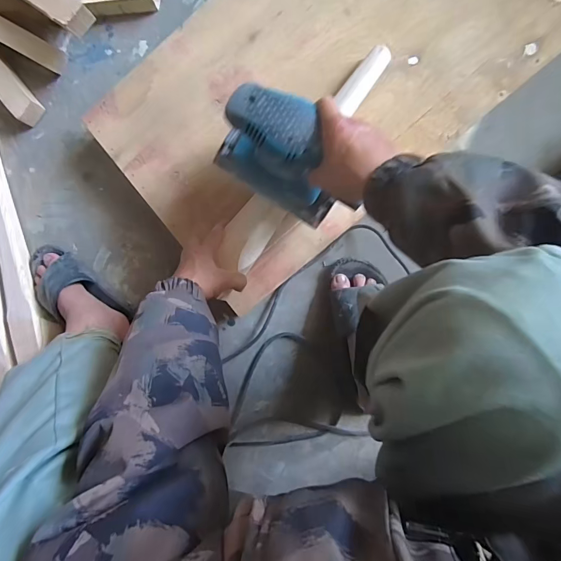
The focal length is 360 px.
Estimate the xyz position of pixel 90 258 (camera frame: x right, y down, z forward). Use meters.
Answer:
(-0.376, -0.043, 0.667)

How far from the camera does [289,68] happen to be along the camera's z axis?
1.845 feet

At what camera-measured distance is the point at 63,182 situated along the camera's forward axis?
0.661m

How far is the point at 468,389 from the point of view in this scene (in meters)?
0.181

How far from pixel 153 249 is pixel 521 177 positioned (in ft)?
1.900

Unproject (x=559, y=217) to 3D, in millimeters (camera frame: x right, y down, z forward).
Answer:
(180, -43, 252)

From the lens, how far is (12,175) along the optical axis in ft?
2.163

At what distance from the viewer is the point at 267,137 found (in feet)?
1.239

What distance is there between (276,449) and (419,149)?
566 millimetres

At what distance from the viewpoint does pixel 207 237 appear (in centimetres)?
54.8

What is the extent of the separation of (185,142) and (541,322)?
1.833 ft

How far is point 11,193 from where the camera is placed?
65.9 centimetres

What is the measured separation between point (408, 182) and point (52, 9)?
0.634 metres

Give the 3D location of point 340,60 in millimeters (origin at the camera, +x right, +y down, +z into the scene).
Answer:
(94, -354, 559)

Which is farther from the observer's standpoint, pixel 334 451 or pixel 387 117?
pixel 334 451

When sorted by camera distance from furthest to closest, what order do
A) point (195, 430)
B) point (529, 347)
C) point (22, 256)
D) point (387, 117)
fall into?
point (22, 256) > point (387, 117) > point (195, 430) > point (529, 347)

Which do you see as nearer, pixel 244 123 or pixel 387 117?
pixel 244 123

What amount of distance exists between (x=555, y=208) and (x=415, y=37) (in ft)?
1.487

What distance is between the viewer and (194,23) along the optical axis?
0.566 meters

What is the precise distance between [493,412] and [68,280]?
25.64 inches

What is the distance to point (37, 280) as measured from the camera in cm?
64.6

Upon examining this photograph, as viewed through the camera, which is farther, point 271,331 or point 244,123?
point 271,331

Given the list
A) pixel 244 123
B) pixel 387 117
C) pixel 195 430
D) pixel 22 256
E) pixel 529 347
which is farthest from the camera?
pixel 22 256
